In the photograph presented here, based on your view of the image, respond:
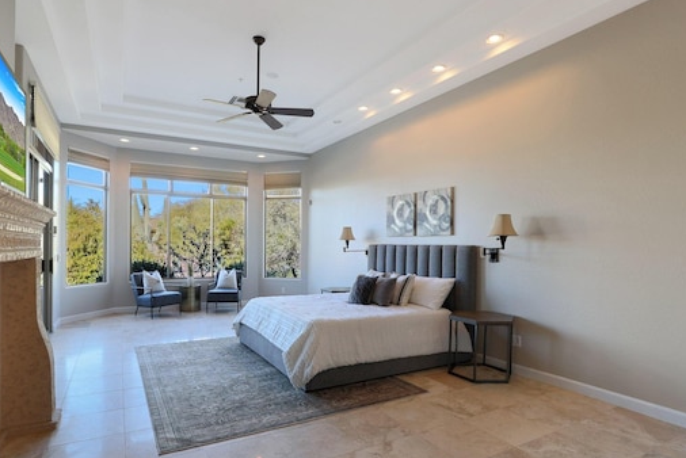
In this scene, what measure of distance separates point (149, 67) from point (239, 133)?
7.52ft

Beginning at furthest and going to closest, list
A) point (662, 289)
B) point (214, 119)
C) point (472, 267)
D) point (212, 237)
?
point (212, 237), point (214, 119), point (472, 267), point (662, 289)

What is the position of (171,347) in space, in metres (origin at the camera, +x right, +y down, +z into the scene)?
(-2.14, 1.48, 4.92)

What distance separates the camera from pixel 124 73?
4.94m

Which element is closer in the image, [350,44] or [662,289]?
[662,289]

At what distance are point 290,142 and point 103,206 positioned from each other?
11.9 ft

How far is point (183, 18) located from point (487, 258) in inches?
156

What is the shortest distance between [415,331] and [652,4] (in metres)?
3.41

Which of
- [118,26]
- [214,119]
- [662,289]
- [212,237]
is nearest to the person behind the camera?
[662,289]

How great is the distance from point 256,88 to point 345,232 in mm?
2633

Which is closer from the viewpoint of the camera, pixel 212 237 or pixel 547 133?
pixel 547 133

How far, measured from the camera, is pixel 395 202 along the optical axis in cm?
596

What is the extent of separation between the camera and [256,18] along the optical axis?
389 centimetres

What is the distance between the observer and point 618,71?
3.48 meters

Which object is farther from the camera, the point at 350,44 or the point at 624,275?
the point at 350,44

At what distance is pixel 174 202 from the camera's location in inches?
319

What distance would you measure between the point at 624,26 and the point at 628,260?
1946 mm

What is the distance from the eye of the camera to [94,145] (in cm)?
699

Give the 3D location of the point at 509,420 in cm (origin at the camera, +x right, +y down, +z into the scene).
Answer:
(126, 146, 305)

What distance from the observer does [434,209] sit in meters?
5.25

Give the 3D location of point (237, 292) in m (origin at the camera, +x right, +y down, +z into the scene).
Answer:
(-1.98, 1.19, 7.50)

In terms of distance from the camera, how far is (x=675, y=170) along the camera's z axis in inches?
123

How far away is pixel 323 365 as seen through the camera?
3.58m
